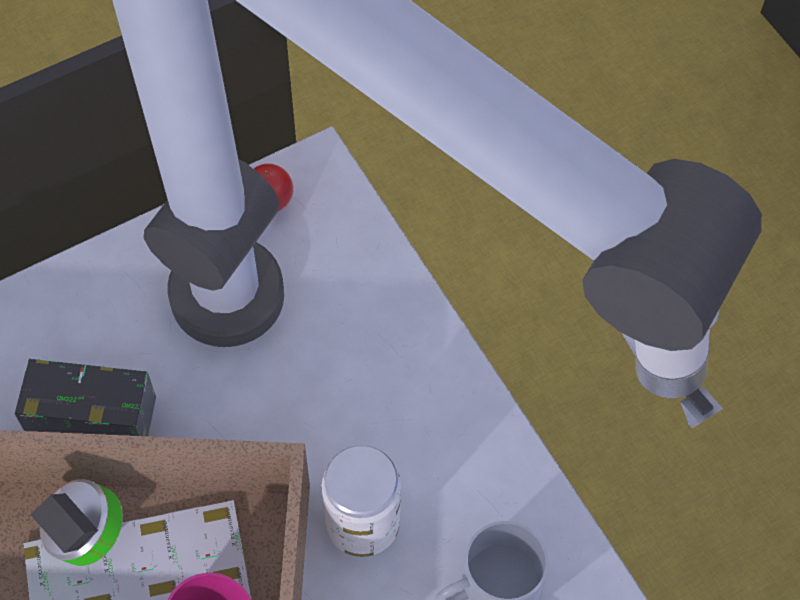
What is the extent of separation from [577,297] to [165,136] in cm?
150.5

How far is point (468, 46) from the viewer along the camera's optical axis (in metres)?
1.098

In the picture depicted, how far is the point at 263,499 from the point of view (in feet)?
5.218

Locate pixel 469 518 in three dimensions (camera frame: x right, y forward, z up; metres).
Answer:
(0.075, 1.586, -0.236)

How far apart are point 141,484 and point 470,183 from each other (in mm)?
1410

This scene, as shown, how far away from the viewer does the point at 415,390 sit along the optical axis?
1656 mm

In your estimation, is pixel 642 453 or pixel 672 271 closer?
pixel 672 271

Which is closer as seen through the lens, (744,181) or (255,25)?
(255,25)

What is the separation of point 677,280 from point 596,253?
0.072m

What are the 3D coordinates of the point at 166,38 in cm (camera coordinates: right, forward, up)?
(-19.5, 122.7, 21.9)

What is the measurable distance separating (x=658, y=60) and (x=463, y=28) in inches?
15.99

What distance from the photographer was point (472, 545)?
150.7 cm

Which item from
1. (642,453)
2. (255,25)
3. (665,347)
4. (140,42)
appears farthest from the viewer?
(642,453)

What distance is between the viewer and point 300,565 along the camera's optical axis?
4.946 feet

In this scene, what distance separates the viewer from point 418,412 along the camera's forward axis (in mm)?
1643

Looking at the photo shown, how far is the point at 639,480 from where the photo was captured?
2.580 m

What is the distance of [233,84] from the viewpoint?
74.48 inches
